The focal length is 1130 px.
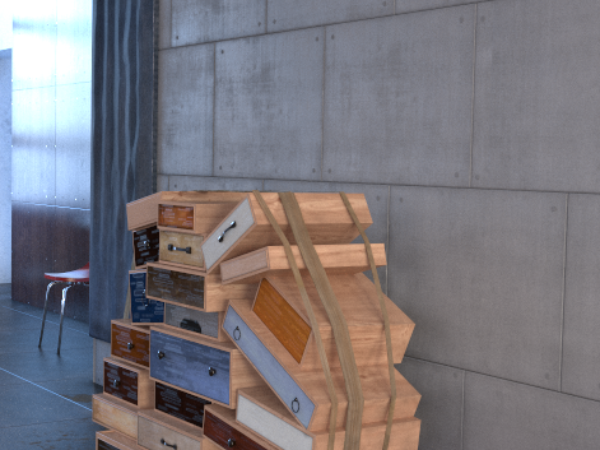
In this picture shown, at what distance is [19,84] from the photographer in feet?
36.8

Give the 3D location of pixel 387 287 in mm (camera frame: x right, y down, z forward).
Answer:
(368, 261, 4685)

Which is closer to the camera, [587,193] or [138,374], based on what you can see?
[587,193]

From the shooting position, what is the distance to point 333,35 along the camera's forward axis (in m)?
5.00

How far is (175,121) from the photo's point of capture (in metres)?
6.27

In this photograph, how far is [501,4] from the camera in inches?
162

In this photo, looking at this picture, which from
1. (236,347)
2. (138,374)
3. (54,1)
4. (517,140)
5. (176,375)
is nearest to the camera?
(517,140)

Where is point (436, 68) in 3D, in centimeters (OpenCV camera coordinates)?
(54, -61, 441)

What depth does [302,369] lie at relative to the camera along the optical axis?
4.00 metres

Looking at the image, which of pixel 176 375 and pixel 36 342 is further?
pixel 36 342

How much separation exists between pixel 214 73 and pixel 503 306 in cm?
241

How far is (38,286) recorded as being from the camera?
35.6 feet

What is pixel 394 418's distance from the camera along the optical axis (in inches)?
160

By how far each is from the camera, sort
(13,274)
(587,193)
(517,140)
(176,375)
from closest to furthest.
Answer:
(587,193) < (517,140) < (176,375) < (13,274)

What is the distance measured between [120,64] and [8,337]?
10.4 ft

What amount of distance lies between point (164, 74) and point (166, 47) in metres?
0.15

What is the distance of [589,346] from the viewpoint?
3.75 meters

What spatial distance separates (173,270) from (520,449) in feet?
5.08

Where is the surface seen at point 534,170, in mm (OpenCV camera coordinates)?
(833, -195, 3964)

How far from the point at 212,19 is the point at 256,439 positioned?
2.58m

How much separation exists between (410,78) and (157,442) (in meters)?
1.85

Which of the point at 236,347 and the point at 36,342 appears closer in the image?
the point at 236,347

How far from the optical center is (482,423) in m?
4.20
